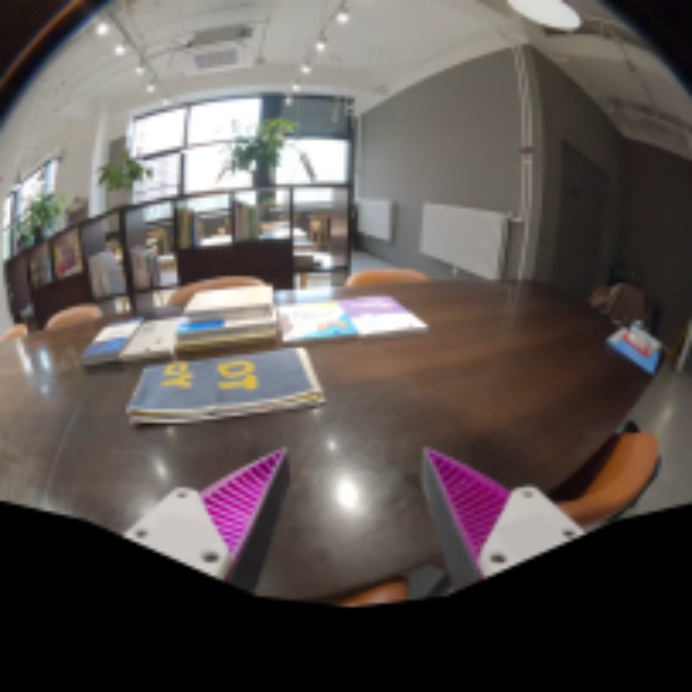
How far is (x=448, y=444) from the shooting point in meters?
0.422

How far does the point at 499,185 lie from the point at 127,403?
3.100 m

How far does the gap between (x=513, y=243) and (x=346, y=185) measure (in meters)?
1.665

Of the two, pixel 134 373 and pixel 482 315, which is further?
pixel 482 315

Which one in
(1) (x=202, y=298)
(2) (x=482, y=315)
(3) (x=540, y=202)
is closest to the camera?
(1) (x=202, y=298)

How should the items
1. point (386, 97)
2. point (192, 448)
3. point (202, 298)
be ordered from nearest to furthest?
point (192, 448) < point (202, 298) < point (386, 97)

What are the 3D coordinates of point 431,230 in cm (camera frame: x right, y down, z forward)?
(106.3, -144.5, 343.2)

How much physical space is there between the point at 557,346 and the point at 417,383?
1.656 feet

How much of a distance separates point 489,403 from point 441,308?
48.9 centimetres

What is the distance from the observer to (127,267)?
146.2cm

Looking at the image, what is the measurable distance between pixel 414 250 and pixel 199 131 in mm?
4892

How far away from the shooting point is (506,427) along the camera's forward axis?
1.461 ft

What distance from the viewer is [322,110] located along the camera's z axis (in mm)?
4614

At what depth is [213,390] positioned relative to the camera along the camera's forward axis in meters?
0.495

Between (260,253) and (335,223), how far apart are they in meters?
0.697

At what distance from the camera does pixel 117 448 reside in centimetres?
36.0

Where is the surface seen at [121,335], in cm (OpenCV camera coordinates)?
(-62.8, -2.3, 65.3)

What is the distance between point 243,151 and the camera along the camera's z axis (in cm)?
146.1

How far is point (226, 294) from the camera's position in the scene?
75.9cm

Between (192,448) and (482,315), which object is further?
(482,315)

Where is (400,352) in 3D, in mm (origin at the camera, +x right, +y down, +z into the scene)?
(124, 16, 674)

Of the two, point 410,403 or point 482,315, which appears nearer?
point 410,403

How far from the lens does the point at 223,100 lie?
396.6cm
